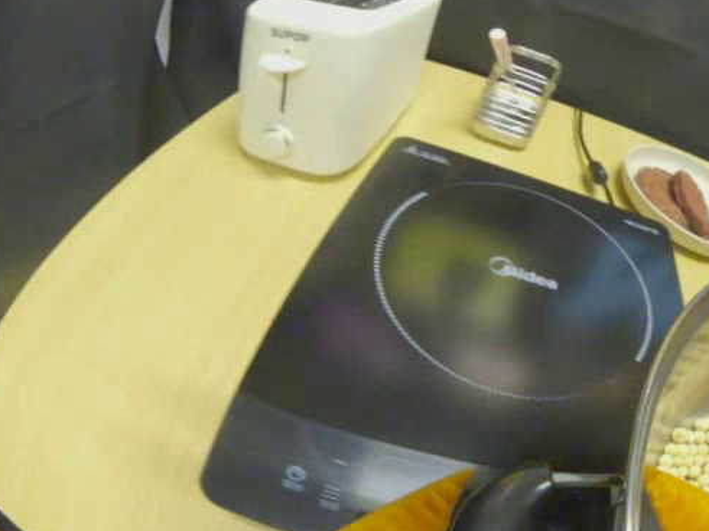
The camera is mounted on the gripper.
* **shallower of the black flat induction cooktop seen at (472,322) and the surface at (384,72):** The black flat induction cooktop seen at (472,322)
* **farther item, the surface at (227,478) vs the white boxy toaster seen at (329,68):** The white boxy toaster seen at (329,68)
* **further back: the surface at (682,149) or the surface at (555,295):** The surface at (682,149)
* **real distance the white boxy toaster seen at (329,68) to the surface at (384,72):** 0.076 meters
